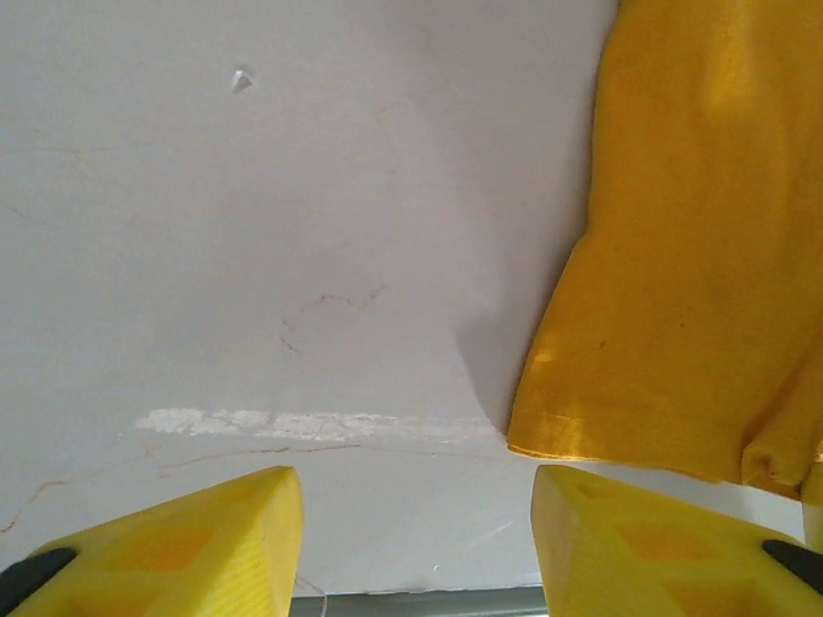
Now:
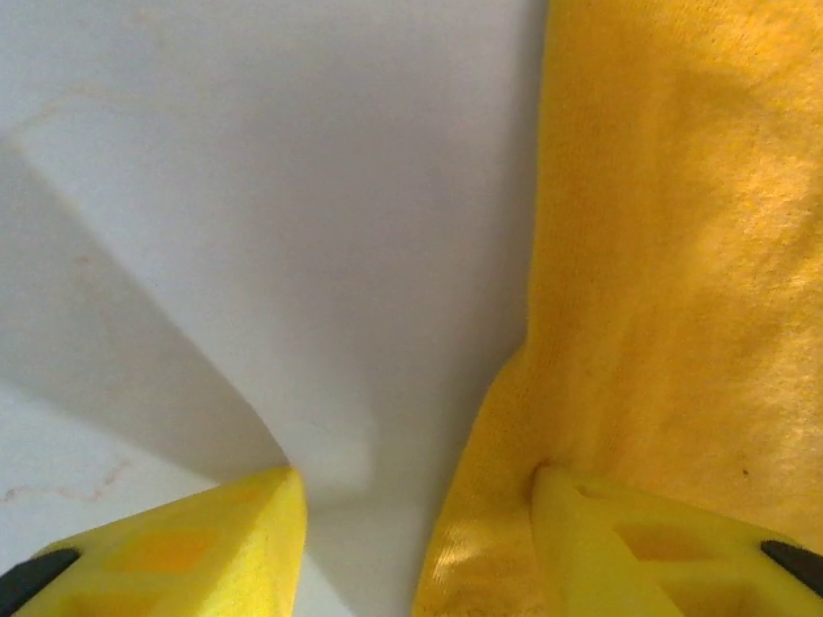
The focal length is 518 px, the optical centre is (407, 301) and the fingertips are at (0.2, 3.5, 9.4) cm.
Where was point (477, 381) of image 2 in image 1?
[558, 256]
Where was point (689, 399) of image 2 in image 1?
[656, 277]
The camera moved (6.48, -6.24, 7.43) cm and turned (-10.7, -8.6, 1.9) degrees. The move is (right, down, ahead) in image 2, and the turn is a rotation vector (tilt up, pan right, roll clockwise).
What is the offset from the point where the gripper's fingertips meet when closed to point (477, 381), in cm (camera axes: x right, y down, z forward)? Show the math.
Same point in image 1: (558, 256)
Lens distortion: small
With the camera's turn undone = (558, 256) rotated by (10.7, 8.6, -1.9) degrees = (651, 143)
Parallax in y = 143 − 381 = -238 px
Pixels from centre = 143 − 301 = -158 px
Depth = (focal length × move down − pixels from centre × move ahead) ÷ parallax = (518 × (-6.24) − (-158) × 7.43) ÷ (-238) = (-3232.32 − (-1173.94)) ÷ (-238) = -2058.38 ÷ (-238) = 8.6 cm
Right of the camera = (x − centre x) × depth ÷ focal length = (477 − 407) × 8.6 ÷ 518 = 1.2 cm
Down from the camera = (y − centre y) × depth ÷ focal length = (381 − 301) × 8.6 ÷ 518 = 1.3 cm
Offset = (right, down, depth) − fingertips = (1.2, 1.3, 8.6) − (0.2, 3.5, 9.4) = (1.0, -2.2, -0.8) cm
Between the fingers? no
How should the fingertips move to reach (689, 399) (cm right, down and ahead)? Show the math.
Same point in image 1: (656, 277)
Lens distortion: small
With the camera's turn undone = (656, 277) rotated by (10.7, 8.6, -1.9) degrees = (767, 160)
Parallax in y = 160 − 399 = -239 px
Pixels from centre = 160 − 301 = -141 px
Depth = (focal length × move down − pixels from centre × move ahead) ÷ parallax = (518 × (-6.24) − (-141) × 7.43) ÷ (-239) = (-3232.32 − (-1047.63)) ÷ (-239) = -2184.69 ÷ (-239) = 9.1 cm
Right of the camera = (x − centre x) × depth ÷ focal length = (689 − 407) × 9.1 ÷ 518 = 5.0 cm
Down from the camera = (y − centre y) × depth ÷ focal length = (399 − 301) × 9.1 ÷ 518 = 1.7 cm
Offset = (right, down, depth) − fingertips = (5.0, 1.7, 9.1) − (0.2, 3.5, 9.4) = (4.8, -1.8, -0.3) cm
Between the fingers? maybe
